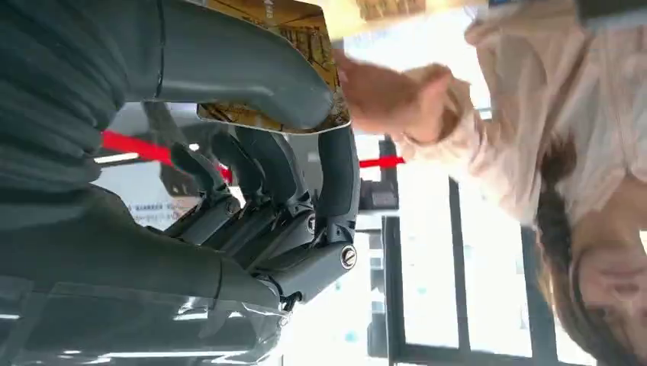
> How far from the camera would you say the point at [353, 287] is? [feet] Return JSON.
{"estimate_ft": 11.5}
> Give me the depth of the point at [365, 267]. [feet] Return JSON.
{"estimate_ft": 11.5}
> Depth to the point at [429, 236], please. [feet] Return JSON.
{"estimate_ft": 10.9}
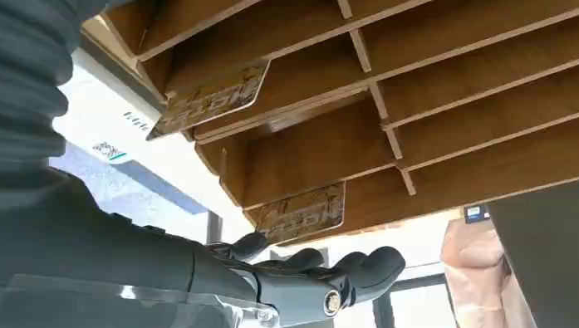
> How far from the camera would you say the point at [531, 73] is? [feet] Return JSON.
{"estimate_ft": 0.5}
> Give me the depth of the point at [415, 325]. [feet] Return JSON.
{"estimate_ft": 10.3}
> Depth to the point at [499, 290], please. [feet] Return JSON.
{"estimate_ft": 2.3}
